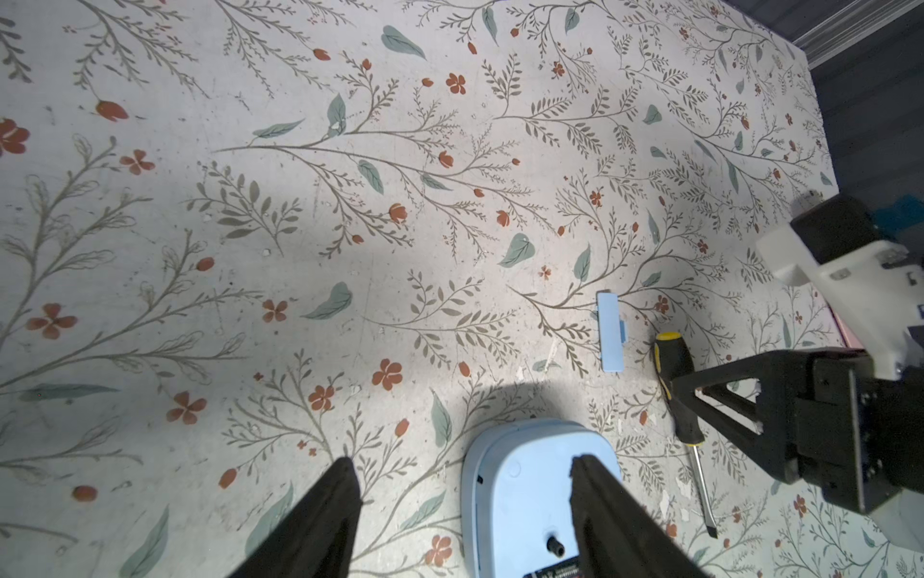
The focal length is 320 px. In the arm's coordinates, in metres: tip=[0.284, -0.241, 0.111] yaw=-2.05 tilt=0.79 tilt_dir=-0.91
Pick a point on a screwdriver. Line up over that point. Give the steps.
Screwdriver: at (672, 354)
Going straight down, the gripper lands at: (394, 425)
Gap right in the image ≈ 0.211 m
Gap up in the image ≈ 0.039 m
Image right, in the arm's axes = (cos(yaw), sin(yaw)) = (cos(-2.05), sin(-2.05)) = (-0.461, -0.887)
Image up, in the arm's axes = (-sin(yaw), cos(yaw)) = (0.887, -0.461)
Move = gap right × image right + gap up × image up = 0.211 × (-0.461, -0.887) + 0.039 × (0.887, -0.461) = (-0.063, -0.205) m
Goal = tip + move = (0.284, -0.241) + (-0.063, -0.205) = (0.221, -0.446) m
Length of the move = √((-0.063)² + (-0.205)²) = 0.214 m
Lined up before moving (within 0.02 m)? 0.214 ≥ 0.02, so no
